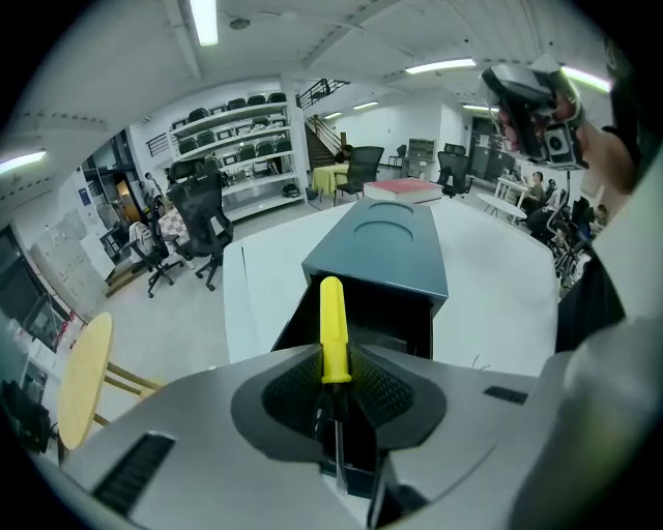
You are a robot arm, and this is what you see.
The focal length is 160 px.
pixel (x=440, y=259) or pixel (x=393, y=148) farther away: Pixel (x=393, y=148)
lens-to-container at (x=384, y=258) distance: 17 cm
pixel (x=249, y=232) depth: 236 cm
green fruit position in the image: Green fruit not visible
